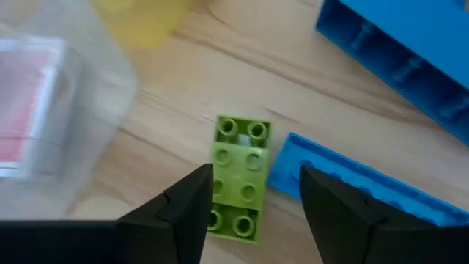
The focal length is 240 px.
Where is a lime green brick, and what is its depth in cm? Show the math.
Pixel: (239, 178)
Edges: (229, 238), (245, 118)
Apparent size = √((245 − 229)² + (238 − 118)²) = 121 px
Actual size ≈ 6.1 cm
Distance from the camera = focal length × actual size / apparent size = 240 × 6.1 / 121 = 12.1 cm
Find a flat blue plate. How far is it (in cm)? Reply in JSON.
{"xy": [353, 171], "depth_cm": 13.1}
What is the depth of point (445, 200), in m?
0.131
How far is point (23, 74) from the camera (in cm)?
14.9
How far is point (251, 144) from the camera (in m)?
0.130
